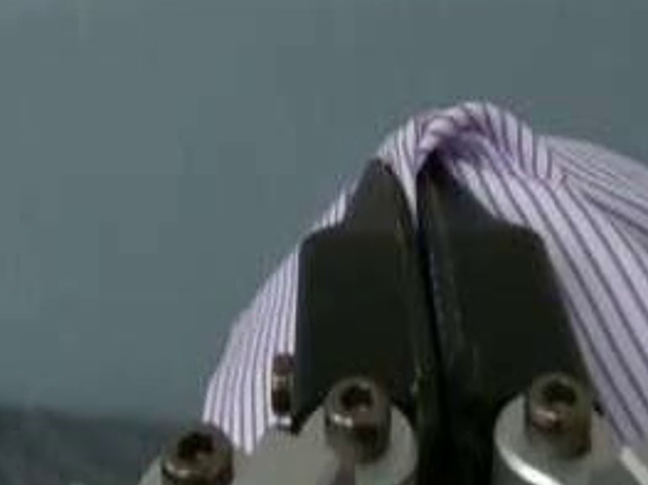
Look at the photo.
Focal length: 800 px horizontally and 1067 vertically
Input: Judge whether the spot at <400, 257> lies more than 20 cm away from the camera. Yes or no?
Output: no
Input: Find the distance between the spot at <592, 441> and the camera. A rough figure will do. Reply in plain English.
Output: The distance from the camera to the spot at <592, 441> is 9 cm.
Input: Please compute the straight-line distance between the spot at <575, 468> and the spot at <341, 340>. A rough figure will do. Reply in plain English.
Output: Going straight from the spot at <575, 468> to the spot at <341, 340> covers 3 cm.
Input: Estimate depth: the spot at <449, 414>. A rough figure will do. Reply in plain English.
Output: The distance between the lens and the spot at <449, 414> is 10 cm.
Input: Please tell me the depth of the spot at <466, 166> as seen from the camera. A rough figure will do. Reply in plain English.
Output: In camera coordinates, the spot at <466, 166> has a depth of 15 cm.
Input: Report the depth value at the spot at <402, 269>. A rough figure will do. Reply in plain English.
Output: Judging by eye, the spot at <402, 269> is 12 cm from the camera.
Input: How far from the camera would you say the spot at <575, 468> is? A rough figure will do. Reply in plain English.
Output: Along the camera's viewing axis, the spot at <575, 468> is 9 cm out.
